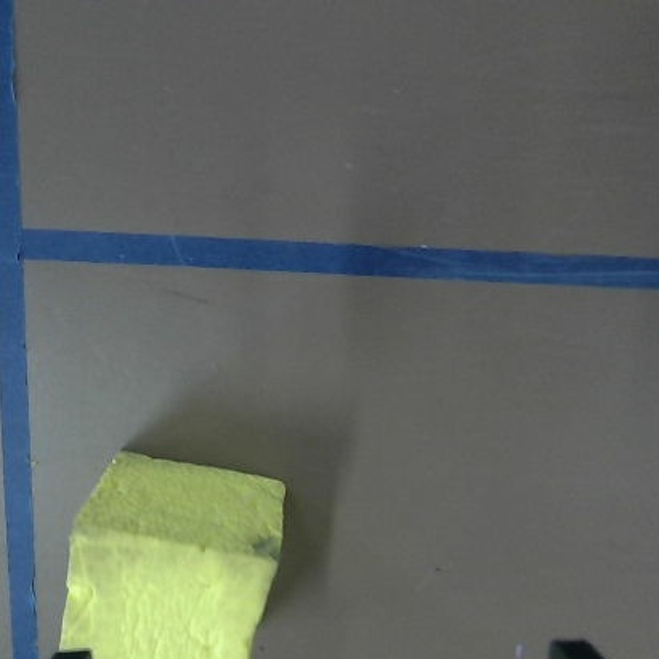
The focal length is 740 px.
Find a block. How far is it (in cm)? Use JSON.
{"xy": [177, 541], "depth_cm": 20.3}
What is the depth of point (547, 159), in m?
0.226
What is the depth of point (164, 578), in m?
0.206
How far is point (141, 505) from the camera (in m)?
0.220
